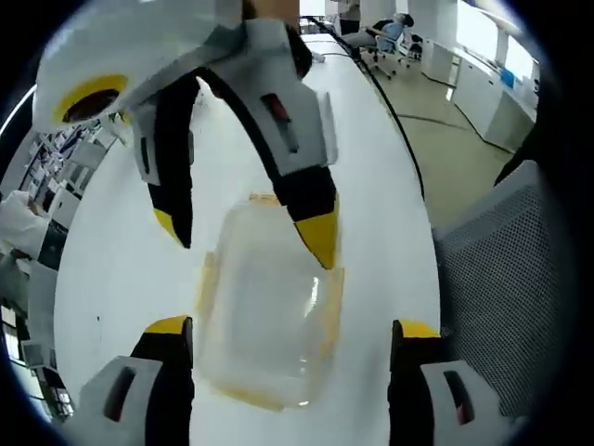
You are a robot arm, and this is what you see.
The estimated depth of pixel column 358, row 239 from the camera is 22.5 centimetres.
The estimated depth of the yellow latches at column 207, row 283 from the camera is 23.1 centimetres.
The estimated depth of pixel column 236, row 344 from the camera is 19.3 centimetres.
The estimated depth of pixel column 237, row 333 from the camera is 19.9 centimetres.
The estimated depth of pixel column 307, row 272 from the camera is 21.8 centimetres.
The estimated depth of pixel column 162, row 212 from the camera is 12.1 centimetres.
The distance of the yellow latches at column 207, row 283 from pixel column 162, row 212 is about 13.9 centimetres.
